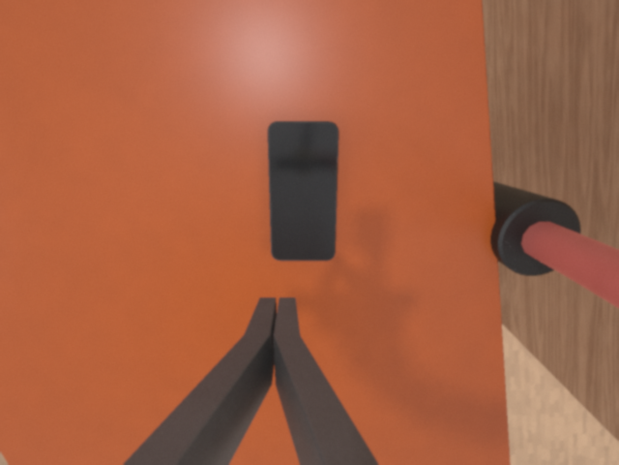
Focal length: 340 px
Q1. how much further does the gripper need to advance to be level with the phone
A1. around 259 millimetres

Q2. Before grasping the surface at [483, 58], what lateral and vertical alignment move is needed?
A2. right: 186 millimetres, then up: 119 millimetres

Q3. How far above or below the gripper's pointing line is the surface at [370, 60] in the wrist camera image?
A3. up: 118 millimetres

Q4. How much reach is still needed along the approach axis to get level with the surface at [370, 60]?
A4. around 272 millimetres

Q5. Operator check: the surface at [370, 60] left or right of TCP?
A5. right

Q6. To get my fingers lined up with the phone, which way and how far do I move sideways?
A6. right: 7 millimetres

